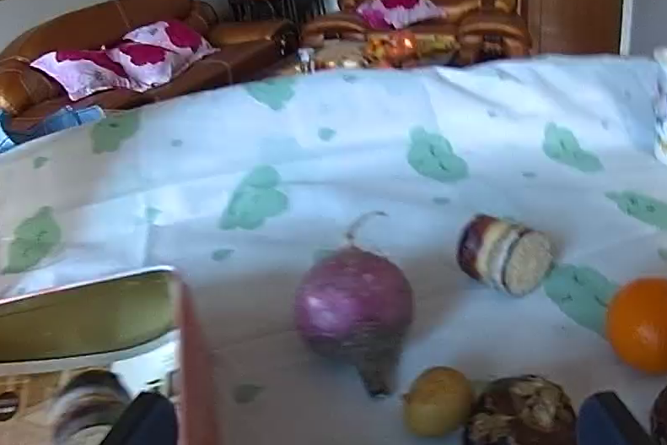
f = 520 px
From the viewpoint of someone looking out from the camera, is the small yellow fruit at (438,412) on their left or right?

right

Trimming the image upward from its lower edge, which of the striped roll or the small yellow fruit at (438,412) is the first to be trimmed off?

the small yellow fruit

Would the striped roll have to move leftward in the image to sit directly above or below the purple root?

yes

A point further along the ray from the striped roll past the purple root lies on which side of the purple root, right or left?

left

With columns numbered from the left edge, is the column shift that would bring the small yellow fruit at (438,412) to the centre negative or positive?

negative

